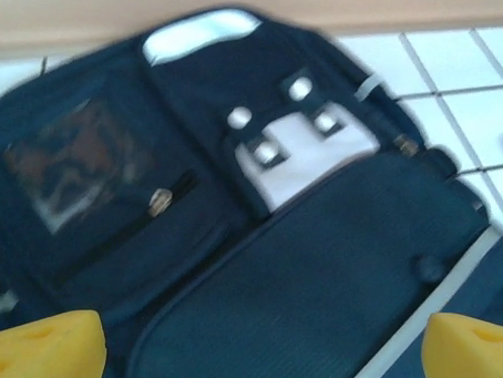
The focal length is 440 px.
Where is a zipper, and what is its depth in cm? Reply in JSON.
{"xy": [163, 198], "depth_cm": 29.1}
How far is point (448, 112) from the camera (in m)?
0.46
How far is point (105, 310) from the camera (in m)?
0.26
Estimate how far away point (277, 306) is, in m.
0.26
